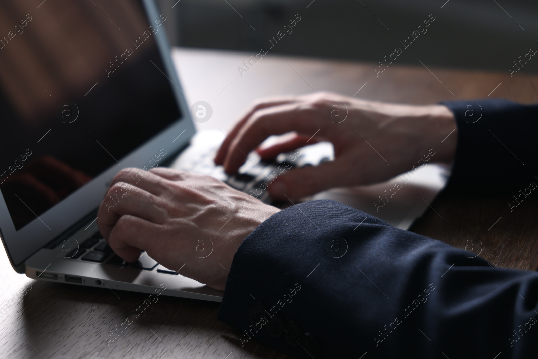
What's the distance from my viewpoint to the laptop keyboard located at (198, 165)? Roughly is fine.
23 inches.
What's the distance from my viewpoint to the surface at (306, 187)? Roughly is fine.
20 inches.
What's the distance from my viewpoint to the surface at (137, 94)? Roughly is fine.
22 inches.
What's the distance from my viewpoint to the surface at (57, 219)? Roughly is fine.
18 inches.
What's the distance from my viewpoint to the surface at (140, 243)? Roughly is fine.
17 inches.
